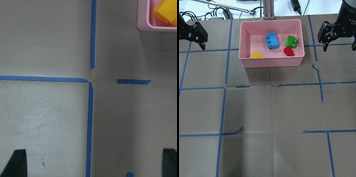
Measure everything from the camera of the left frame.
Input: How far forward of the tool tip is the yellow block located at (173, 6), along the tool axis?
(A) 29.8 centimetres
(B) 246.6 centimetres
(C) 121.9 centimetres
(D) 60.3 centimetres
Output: (A)
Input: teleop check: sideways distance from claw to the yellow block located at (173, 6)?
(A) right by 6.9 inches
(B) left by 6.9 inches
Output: (A)
